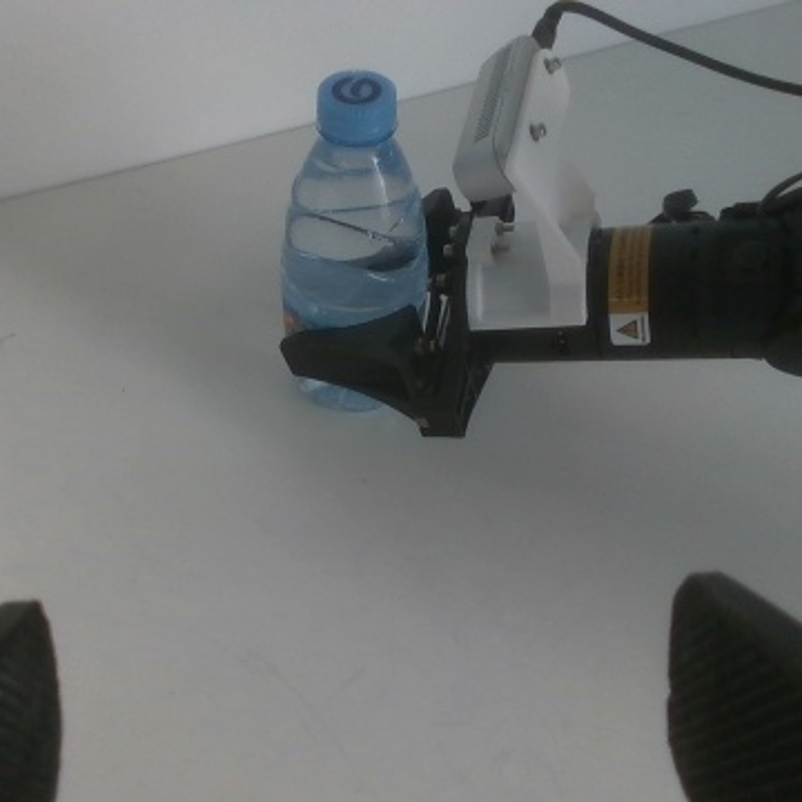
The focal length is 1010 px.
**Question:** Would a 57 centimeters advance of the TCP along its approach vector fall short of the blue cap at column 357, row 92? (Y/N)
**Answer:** N.

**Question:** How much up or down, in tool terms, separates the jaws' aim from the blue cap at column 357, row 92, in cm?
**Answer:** Up by 4.5 centimeters.

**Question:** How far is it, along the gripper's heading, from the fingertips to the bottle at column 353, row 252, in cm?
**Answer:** 30.4 centimeters.

